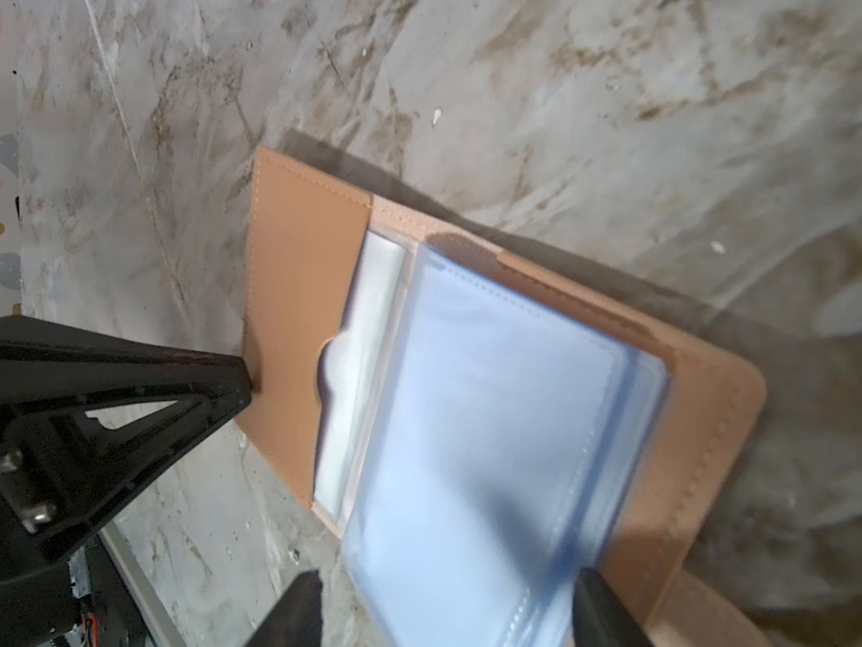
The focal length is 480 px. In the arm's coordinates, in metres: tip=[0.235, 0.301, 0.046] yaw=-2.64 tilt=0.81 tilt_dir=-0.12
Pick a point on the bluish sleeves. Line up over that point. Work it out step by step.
Bluish sleeves: pixel (482, 431)
Spot straight below the gripper: (504, 560)
Offset right in the image ≈ -0.006 m
Offset up in the image ≈ 0.027 m
Image right, in the arm's axes = (cos(yaw), sin(yaw)) = (cos(-2.64), sin(-2.64)) = (-0.877, -0.481)
Image up, in the arm's axes = (-sin(yaw), cos(yaw)) = (0.481, -0.877)
Move = offset right * image right + offset up * image up = -0.006 * (-0.877, -0.481) + 0.027 * (0.481, -0.877) = (0.018, -0.021) m
Target = tip + move = (0.235, 0.301) + (0.018, -0.021) = (0.253, 0.280) m
Length of the move = sqrt(0.018^2 + (-0.021)^2) = 0.028 m
Already lined up (within 0.02 m)? 0.028 >= 0.02, so no
